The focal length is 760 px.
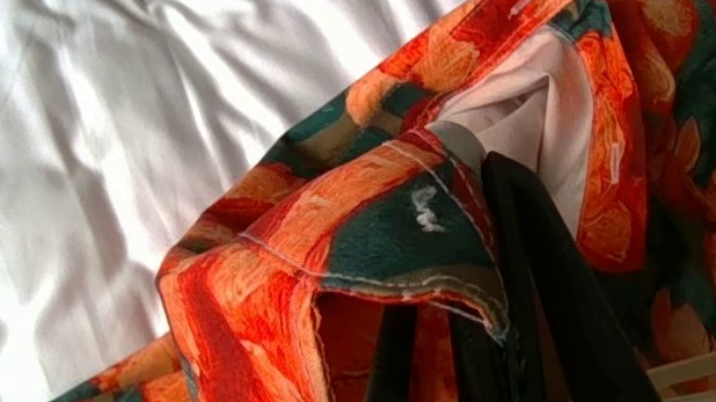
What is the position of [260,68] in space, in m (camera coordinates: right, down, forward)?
(-0.047, -0.063, 0.366)

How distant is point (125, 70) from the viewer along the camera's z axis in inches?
14.01

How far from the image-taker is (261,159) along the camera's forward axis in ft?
1.082

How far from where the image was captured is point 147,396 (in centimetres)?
27.3

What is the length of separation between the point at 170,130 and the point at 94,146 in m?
0.033

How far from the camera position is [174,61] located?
1.187 feet

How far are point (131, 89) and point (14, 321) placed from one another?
113 millimetres

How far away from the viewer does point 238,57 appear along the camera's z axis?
0.367 m

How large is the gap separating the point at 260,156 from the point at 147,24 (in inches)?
3.42

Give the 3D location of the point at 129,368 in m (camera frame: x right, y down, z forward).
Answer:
(-0.085, 0.063, 0.286)

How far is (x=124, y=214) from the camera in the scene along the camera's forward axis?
1.082 feet

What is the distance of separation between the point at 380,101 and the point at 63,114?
0.140 meters

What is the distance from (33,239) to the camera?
0.321 m

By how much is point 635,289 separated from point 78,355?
9.19 inches

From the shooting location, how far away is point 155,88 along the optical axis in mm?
355

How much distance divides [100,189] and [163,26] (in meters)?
0.089

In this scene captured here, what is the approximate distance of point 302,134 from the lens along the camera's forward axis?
1.099 feet

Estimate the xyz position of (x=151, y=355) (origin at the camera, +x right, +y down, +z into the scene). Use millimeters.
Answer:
(-77, 58, 287)
